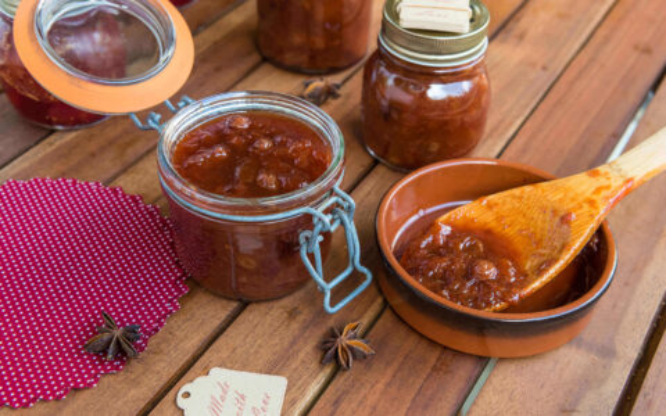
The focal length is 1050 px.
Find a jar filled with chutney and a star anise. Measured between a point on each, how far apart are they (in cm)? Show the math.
Jar filled with chutney: at (253, 192), depth ≈ 51.8 cm
Star anise: at (114, 339), depth ≈ 51.1 cm
Difference across the image ≈ 9.8 cm
Depth difference = 51.8 − 51.1 = 0.7 cm
Straight-line distance = √(difference across the image² + depth difference²) = √(9.8² + 0.7²) = 9.8 cm
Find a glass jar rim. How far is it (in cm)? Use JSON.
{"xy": [244, 106], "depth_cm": 56.8}
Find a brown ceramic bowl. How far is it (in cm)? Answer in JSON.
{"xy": [465, 318], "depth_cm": 50.3}
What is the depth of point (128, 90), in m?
0.558
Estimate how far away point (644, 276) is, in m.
0.577
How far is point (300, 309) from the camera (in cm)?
54.9
